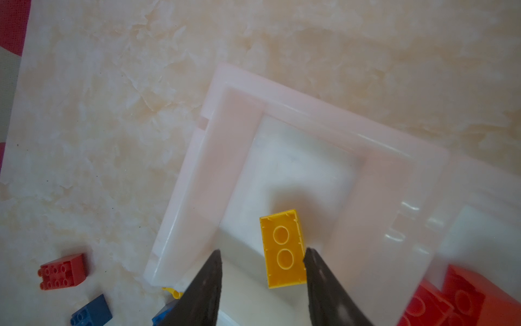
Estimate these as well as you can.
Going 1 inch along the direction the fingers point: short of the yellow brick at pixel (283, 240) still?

Yes.

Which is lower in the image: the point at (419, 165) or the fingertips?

The fingertips.

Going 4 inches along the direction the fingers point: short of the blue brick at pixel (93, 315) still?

No.

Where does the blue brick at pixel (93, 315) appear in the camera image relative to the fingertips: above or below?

Below.

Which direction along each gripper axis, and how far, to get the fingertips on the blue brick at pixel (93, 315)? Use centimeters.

left 20.8, then down 17.8, then forward 6.0

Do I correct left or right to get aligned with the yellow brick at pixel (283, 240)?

right

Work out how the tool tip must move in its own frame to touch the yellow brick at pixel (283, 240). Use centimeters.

right 1.8, then down 3.7, then forward 4.2

